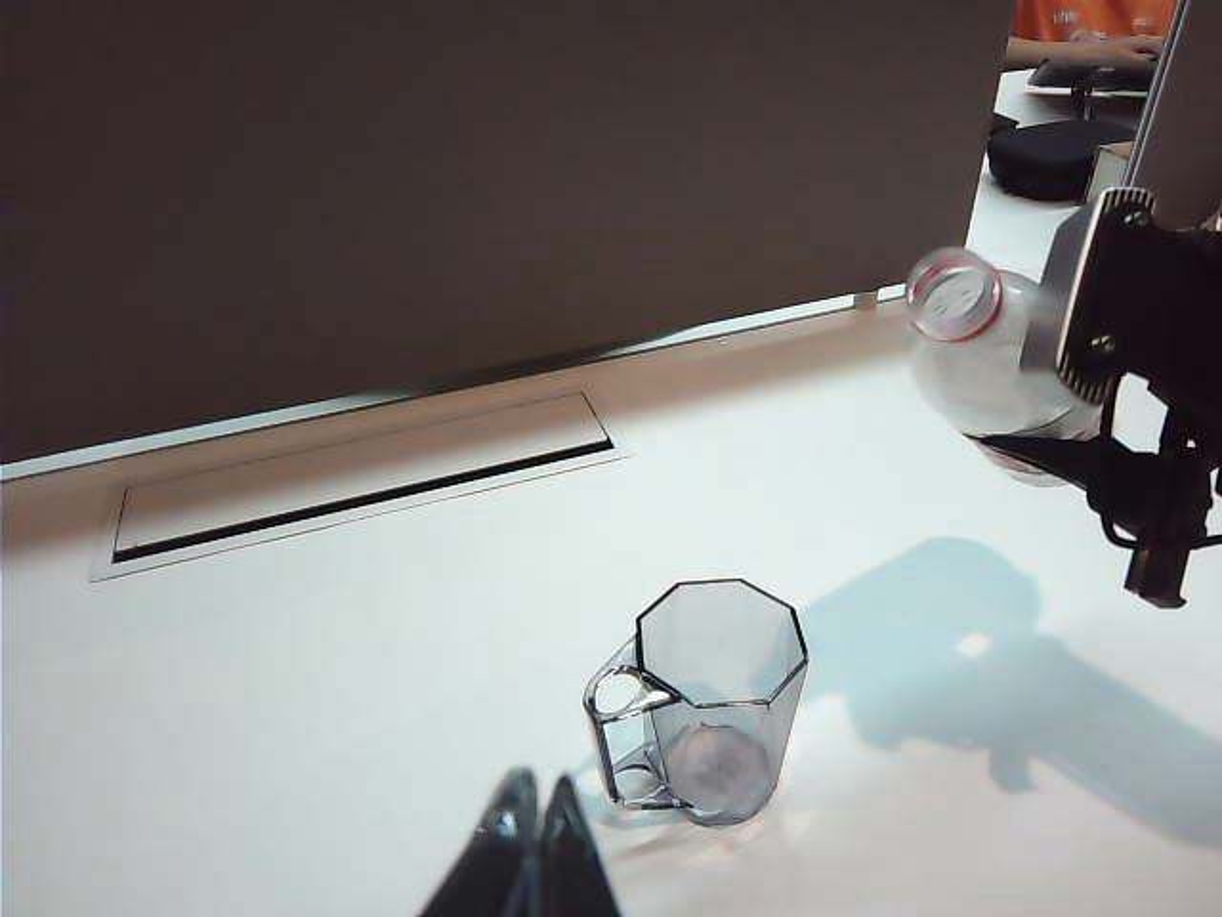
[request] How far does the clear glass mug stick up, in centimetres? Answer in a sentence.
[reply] In this pose, the height of the clear glass mug is 10.4 cm.
